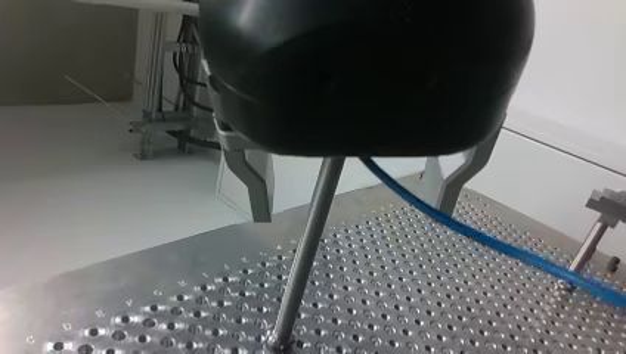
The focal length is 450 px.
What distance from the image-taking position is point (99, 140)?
81.10 inches

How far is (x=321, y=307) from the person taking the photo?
345 millimetres

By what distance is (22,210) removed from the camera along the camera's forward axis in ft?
4.799

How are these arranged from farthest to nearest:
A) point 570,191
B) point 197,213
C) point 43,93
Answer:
point 43,93, point 197,213, point 570,191

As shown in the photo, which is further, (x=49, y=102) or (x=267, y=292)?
(x=49, y=102)

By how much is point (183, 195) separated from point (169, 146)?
0.451 meters

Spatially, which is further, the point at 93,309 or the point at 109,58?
the point at 109,58

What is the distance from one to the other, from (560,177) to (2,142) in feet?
6.587

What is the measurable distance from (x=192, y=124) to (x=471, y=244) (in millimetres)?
1788

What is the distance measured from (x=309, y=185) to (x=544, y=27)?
0.814 metres

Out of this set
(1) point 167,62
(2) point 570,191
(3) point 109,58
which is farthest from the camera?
(3) point 109,58

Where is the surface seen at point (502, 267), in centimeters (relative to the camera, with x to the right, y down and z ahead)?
(19.9, 8.3, 48.6)

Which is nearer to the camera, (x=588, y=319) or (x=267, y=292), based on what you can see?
(x=267, y=292)

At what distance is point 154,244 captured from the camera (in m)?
1.472

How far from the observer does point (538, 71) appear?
113.7 cm

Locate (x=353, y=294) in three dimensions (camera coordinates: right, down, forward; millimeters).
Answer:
(29, 85, 370)

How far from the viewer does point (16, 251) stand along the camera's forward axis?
128.7 centimetres

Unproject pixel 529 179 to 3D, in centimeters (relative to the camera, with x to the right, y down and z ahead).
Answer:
(49.4, -2.8, 105.4)

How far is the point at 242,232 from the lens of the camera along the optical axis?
412 mm

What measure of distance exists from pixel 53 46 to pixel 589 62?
2.292 m

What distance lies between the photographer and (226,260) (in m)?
0.367

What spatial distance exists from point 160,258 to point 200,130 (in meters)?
1.869

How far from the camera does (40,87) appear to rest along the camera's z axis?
7.374ft
